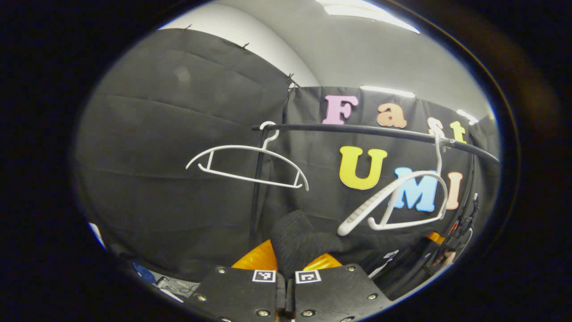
Question: Which is closer to where the photo was taken from, the spot at [338, 112] or the spot at [227, 193]?
Answer: Looking at the spot at [338, 112] and the spot at [227, 193], what sits nearer the lens is the spot at [227, 193].

Question: Which is closer to where the photo was taken from, the spot at [206, 73] or the spot at [343, 91]?
Answer: Looking at the spot at [206, 73] and the spot at [343, 91], what sits nearer the lens is the spot at [206, 73].

Question: Which is closer to where the photo was taken from, the spot at [373, 101] or the spot at [213, 95]?
Answer: Looking at the spot at [373, 101] and the spot at [213, 95], what sits nearer the lens is the spot at [213, 95].

Question: How far back from the lens is the spot at [198, 80]? Use inches.
Answer: The camera sees the spot at [198, 80] at a depth of 22.9 in.

Question: How far is the spot at [198, 80] located from the spot at [373, 101]? Use inches.
Answer: The actual distance between the spot at [198, 80] and the spot at [373, 101] is close to 50.9 in.

Question: What is the Euclidean distance between the spot at [338, 112] and the spot at [206, 73]? Use inches.
Answer: The vector from the spot at [338, 112] to the spot at [206, 73] has a length of 40.9 in.

